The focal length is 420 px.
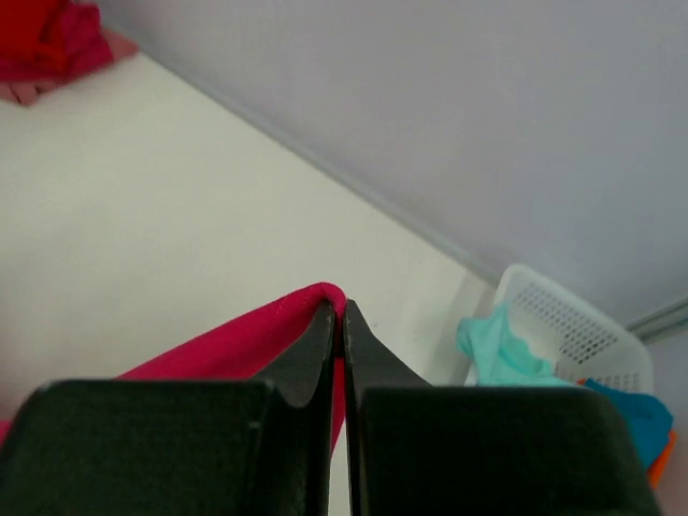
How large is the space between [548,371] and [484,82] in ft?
1.40

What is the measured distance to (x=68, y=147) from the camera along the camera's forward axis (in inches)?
25.25

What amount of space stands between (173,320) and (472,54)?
518 mm

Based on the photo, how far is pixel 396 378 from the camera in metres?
0.08

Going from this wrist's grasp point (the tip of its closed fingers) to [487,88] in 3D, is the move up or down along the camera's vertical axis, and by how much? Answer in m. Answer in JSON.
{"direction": "up", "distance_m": 0.242}

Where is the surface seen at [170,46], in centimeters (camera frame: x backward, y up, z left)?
(-78.3, 39.6, 32.9)

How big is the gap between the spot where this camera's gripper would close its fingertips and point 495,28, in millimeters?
495

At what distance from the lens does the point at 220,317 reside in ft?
1.87

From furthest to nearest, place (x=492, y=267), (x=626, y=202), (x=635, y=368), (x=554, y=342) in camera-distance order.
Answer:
1. (x=492, y=267)
2. (x=554, y=342)
3. (x=635, y=368)
4. (x=626, y=202)

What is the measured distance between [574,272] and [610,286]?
0.06m

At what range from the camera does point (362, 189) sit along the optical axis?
0.77 metres

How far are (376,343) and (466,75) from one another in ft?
1.79

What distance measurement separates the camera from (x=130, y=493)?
2.9 centimetres

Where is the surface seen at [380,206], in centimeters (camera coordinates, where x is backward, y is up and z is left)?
(-76.6, 9.2, -6.2)

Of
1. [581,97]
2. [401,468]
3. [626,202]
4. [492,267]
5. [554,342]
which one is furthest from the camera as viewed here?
[492,267]

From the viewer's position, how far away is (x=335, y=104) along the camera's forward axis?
689 millimetres

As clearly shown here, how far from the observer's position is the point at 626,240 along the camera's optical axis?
60.1cm

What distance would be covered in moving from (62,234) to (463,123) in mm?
579

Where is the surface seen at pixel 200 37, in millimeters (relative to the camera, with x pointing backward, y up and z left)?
(-732, 387, 255)

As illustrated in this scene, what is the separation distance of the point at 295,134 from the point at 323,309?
692mm

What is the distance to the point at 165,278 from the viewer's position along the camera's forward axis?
576 mm

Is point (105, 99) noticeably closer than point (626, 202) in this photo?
No

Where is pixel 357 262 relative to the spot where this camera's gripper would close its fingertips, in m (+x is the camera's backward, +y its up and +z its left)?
(-0.535, 0.010, -0.022)

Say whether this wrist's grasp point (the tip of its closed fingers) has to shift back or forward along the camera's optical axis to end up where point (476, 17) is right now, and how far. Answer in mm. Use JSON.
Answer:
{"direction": "forward", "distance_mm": 355}

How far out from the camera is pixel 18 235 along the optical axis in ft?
1.80

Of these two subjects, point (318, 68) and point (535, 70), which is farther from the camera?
point (318, 68)

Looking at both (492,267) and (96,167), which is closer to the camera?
(96,167)
